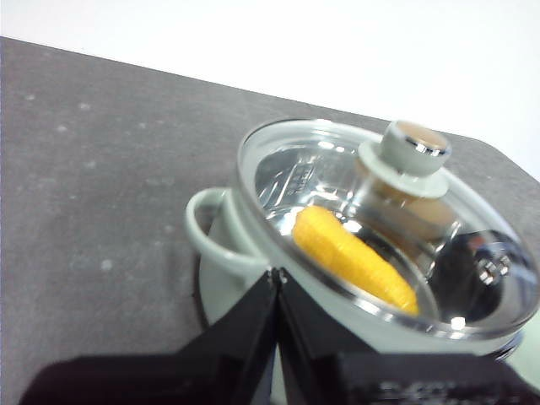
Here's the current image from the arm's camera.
Could the gripper sweep through the whole right half of the photo and hit the lid?
1. no 2. yes
Answer:
2
Suppose the lid gets flicked horizontally so it crosses the whole picture before leaving. Does it go left or right?
1. right 2. left
Answer:
2
